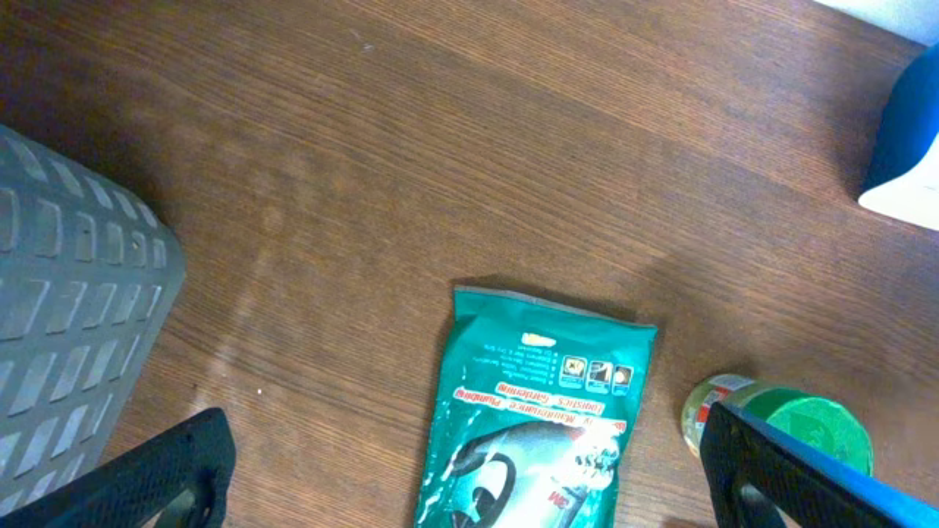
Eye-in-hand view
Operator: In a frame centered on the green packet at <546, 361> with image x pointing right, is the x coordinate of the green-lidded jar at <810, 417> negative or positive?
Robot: Positive.
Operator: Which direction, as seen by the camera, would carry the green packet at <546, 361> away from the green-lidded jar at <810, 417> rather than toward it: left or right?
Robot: Left.
